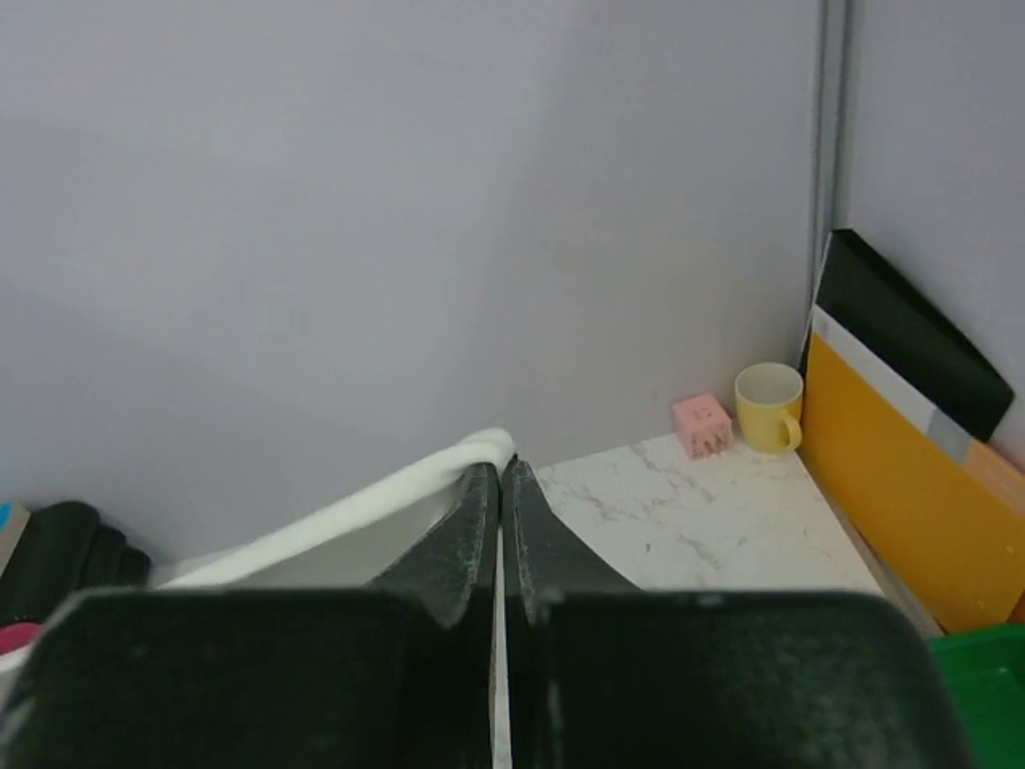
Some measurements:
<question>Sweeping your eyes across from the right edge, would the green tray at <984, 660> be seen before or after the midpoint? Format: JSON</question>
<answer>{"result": "before"}</answer>
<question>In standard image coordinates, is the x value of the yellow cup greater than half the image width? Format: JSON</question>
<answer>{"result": "yes"}</answer>
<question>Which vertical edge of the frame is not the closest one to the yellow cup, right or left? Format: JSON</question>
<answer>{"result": "left"}</answer>
